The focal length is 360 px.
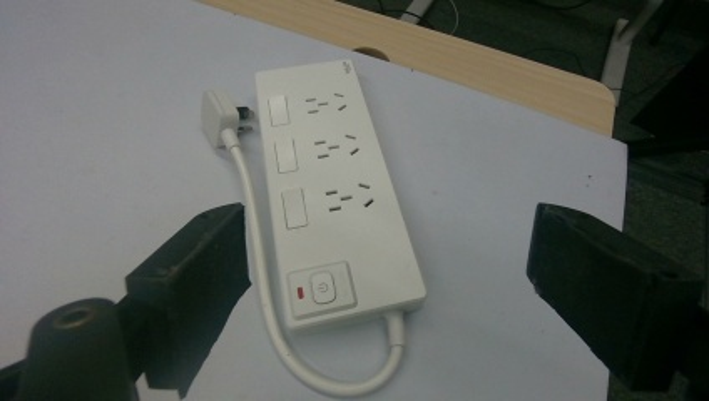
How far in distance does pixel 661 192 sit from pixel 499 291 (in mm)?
1070

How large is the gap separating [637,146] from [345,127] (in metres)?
1.107

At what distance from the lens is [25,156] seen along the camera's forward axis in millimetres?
288

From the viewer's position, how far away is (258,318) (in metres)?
0.231

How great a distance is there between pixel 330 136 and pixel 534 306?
0.604ft

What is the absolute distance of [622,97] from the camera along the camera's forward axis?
3.758ft

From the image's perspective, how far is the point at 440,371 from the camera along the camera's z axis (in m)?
0.218

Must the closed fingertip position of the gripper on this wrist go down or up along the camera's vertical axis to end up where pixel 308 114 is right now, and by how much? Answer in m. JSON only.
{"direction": "up", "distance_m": 0.076}

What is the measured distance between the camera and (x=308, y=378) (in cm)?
20.9

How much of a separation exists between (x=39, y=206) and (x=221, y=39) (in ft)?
0.712

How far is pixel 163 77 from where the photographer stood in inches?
13.19

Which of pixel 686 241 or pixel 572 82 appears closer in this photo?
pixel 572 82

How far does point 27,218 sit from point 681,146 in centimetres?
132.1

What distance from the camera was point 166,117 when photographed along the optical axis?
0.311 meters

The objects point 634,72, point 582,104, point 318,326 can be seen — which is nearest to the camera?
point 318,326

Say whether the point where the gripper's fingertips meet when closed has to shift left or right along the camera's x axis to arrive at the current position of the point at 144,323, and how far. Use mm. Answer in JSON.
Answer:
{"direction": "left", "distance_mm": 46}

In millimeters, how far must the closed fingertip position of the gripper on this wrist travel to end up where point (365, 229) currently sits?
123

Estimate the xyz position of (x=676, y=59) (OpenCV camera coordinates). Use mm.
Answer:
(1120, -492, 1249)

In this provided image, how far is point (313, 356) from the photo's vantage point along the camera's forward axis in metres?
0.220

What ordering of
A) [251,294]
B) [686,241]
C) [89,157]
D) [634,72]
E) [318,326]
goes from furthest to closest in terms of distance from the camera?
[634,72]
[686,241]
[89,157]
[251,294]
[318,326]

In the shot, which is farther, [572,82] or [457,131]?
[572,82]

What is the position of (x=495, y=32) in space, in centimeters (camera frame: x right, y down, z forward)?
(51.0, -60.4, 129.0)

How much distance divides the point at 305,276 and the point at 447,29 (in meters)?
1.304

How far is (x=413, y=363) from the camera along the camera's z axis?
0.721 ft

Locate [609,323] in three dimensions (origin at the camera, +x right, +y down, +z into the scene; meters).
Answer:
(0.051, 0.024, 0.071)

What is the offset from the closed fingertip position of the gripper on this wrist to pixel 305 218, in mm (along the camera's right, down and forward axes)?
(-40, 3, 126)

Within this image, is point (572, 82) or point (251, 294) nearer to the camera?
point (251, 294)
